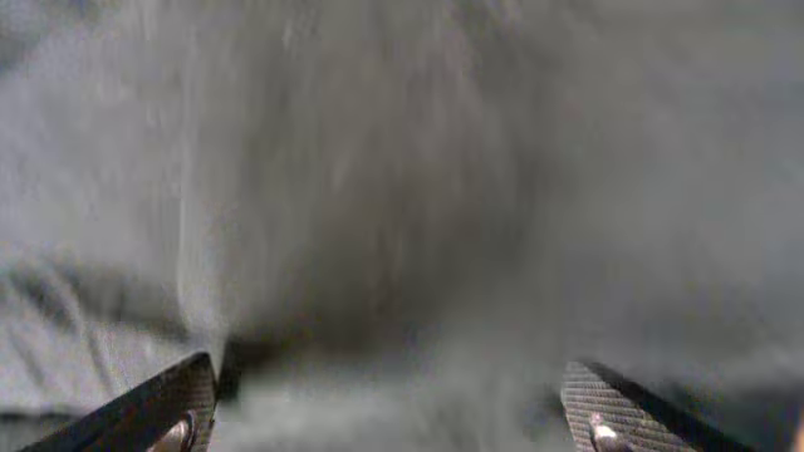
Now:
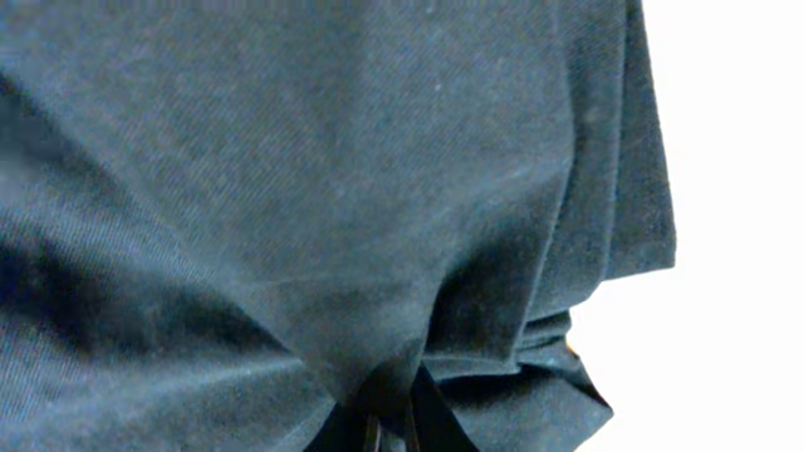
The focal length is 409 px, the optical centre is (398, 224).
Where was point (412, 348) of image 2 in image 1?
moved
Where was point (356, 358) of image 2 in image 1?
moved
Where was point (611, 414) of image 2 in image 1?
out of view
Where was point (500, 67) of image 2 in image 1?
out of view
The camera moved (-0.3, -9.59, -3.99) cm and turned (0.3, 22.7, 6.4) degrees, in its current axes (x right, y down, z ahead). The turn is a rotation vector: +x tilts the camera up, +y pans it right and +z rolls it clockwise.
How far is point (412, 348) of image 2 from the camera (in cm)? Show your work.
Same point in image 1: it moved, so can't triangulate
Depth by eye ~ 9.1 cm
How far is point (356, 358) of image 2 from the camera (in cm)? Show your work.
Same point in image 1: it moved, so can't triangulate
Depth by eye ~ 8.7 cm
